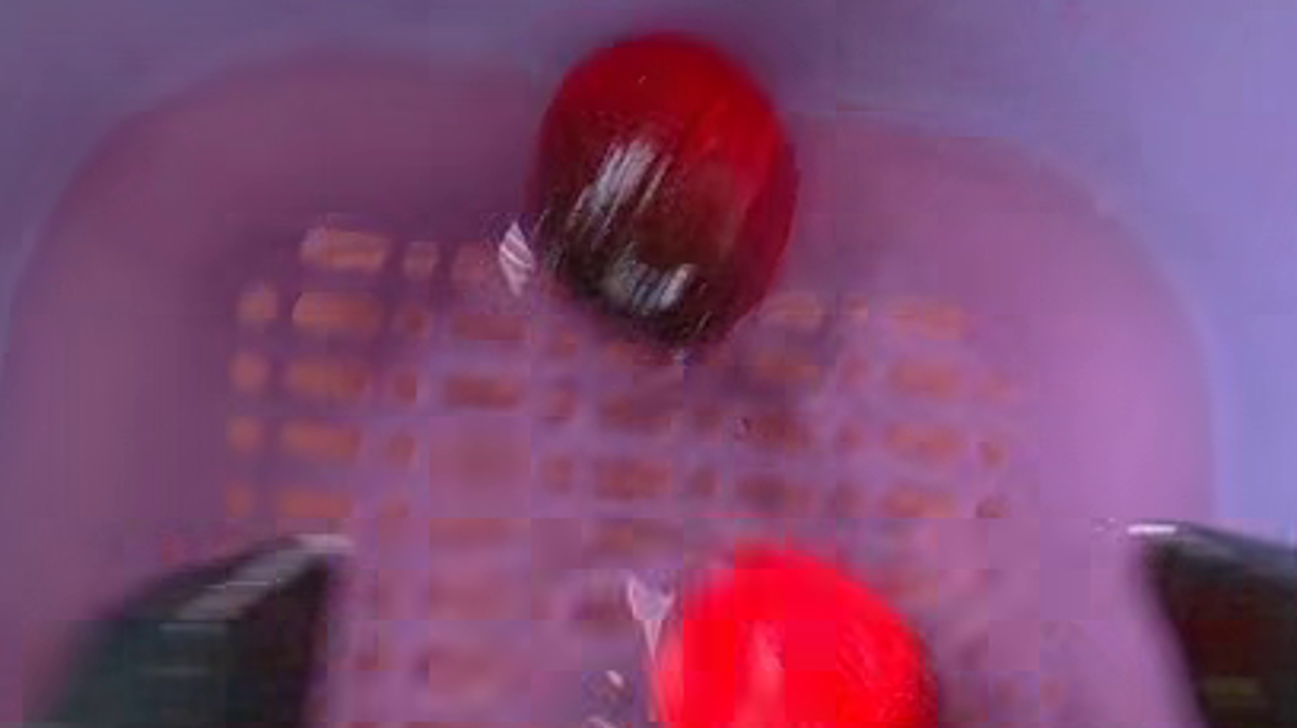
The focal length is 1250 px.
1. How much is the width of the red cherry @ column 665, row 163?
1.1 in
